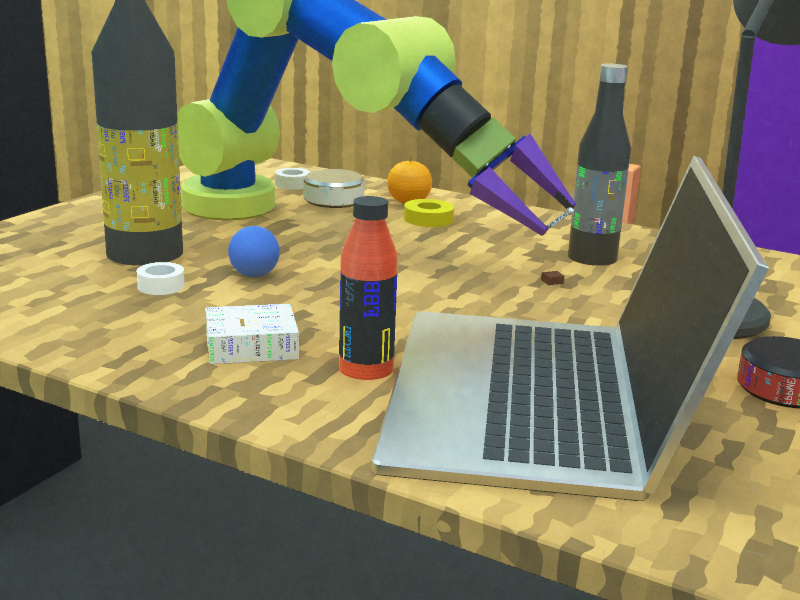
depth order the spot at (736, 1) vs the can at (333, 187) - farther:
can at (333, 187)
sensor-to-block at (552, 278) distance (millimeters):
1154
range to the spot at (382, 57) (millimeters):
1080
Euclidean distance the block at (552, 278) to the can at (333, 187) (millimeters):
375
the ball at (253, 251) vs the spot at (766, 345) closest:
spot at (766, 345)
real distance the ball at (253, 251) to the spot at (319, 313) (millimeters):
116
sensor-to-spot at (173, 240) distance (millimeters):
1179
